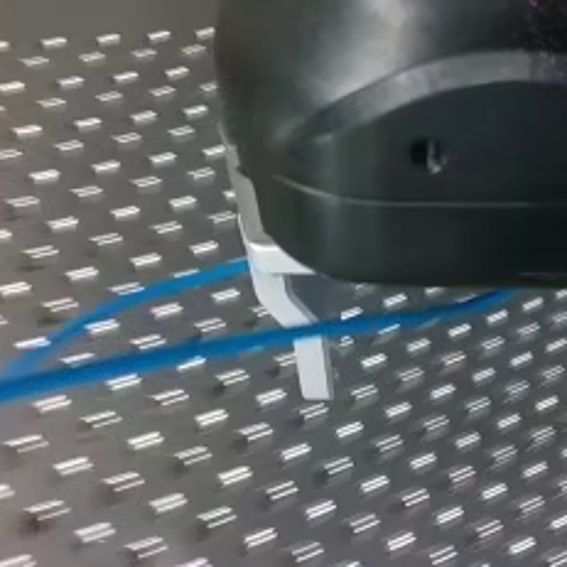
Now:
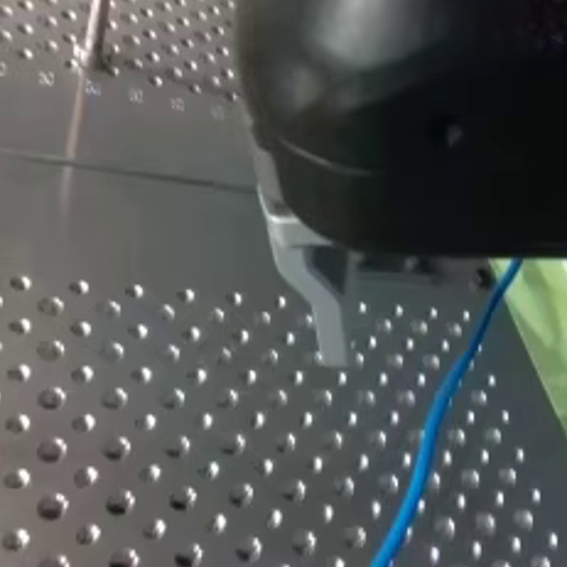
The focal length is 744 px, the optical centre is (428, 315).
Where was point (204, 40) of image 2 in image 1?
out of view
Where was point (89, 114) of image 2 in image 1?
out of view
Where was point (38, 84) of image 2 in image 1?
out of view
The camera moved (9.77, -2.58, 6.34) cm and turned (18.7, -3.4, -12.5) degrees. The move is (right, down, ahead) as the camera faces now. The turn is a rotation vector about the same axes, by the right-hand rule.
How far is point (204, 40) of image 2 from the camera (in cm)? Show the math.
Same point in image 1: out of view, so can't triangulate
Depth by eye ≈ 42.6 cm
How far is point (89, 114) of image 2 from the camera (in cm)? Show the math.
Same point in image 1: out of view, so can't triangulate
Depth by eye ≈ 34.9 cm
